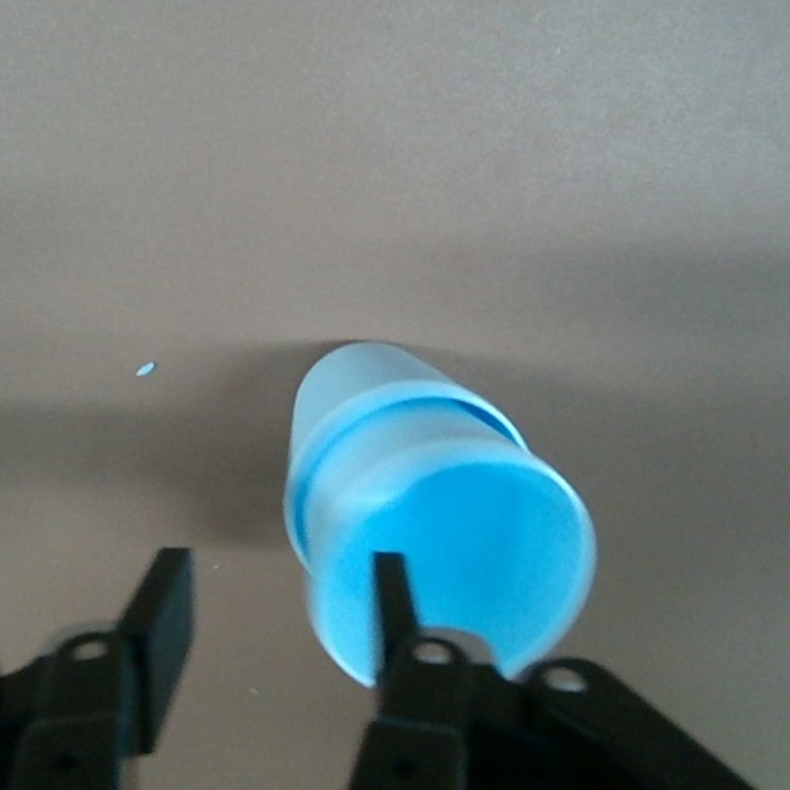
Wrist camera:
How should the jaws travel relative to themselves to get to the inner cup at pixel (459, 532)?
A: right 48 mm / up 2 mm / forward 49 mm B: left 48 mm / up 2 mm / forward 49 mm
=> A
